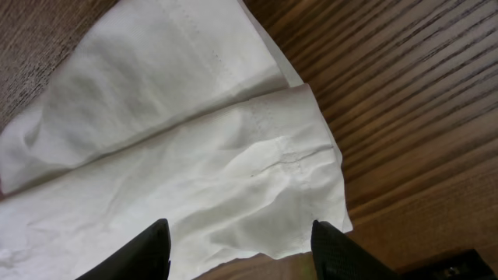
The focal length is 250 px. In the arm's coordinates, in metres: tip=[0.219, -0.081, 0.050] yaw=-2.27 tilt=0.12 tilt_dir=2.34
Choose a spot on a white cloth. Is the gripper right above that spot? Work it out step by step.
White cloth: at (234, 173)
Where the gripper would land: (248, 152)
Gap right in the picture ≈ -0.009 m
Gap up in the picture ≈ -0.016 m
Picture right, in the arm's axes = (cos(yaw), sin(yaw)) = (cos(-2.27), sin(-2.27)) = (-0.644, -0.765)
Picture up, in the arm's axes = (-sin(yaw), cos(yaw)) = (0.765, -0.644)
Move = gap right × picture right + gap up × picture up = -0.009 × (-0.644, -0.765) + (-0.016) × (0.765, -0.644) = (-0.006, 0.017) m
Target = tip + move = (0.219, -0.081) + (-0.006, 0.017) = (0.213, -0.064) m
Distance to move = √((-0.006)² + 0.017²) = 0.018 m
Lined up (within 0.02 m)? 0.018 < 0.02, so yes
